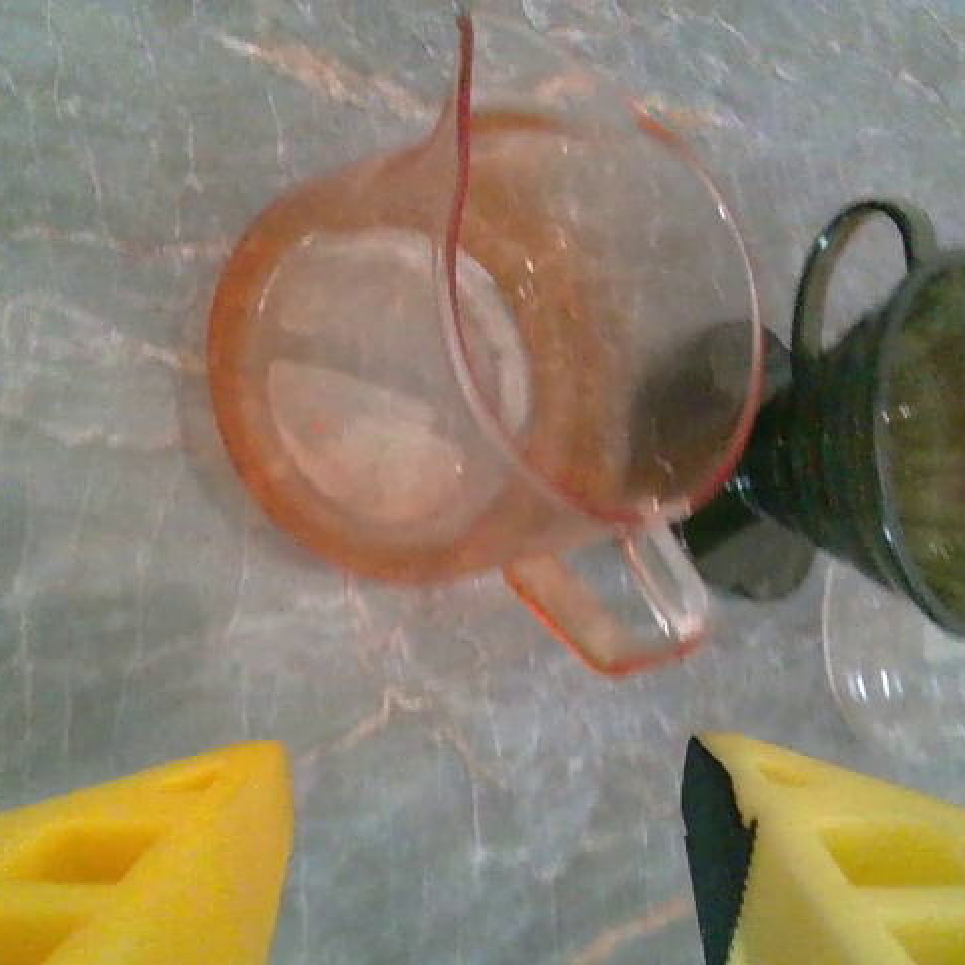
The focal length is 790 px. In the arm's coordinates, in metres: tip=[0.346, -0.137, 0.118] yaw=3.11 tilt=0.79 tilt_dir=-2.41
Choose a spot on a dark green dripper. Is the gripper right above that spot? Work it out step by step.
Dark green dripper: pixel (939, 455)
Spot straight below the gripper: (218, 666)
Error right in the picture ≈ 0.209 m
Error up in the picture ≈ 0.052 m
Picture right, in the arm's axes = (cos(yaw), sin(yaw)) = (cos(3.11), sin(3.11)) = (-1.000, 0.032)
Picture up, in the arm's axes = (-sin(yaw), cos(yaw)) = (-0.032, -1.000)
Move = error right * picture right + error up * picture up = 0.209 * (-1.000, 0.032) + 0.052 * (-0.032, -1.000) = (-0.211, -0.045) m
New position = tip + move = (0.346, -0.137) + (-0.211, -0.045) = (0.135, -0.182) m
Length of the move = sqrt((-0.211)^2 + (-0.045)^2) = 0.216 m
Lined up (within 0.02 m)? 0.216 >= 0.02, so no
